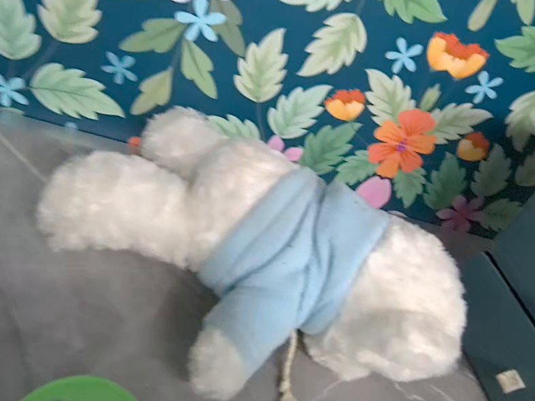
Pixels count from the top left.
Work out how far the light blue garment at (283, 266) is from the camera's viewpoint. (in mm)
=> approx. 298 millimeters
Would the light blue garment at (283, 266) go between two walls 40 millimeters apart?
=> no
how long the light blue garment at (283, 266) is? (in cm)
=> approx. 12.7 centimeters
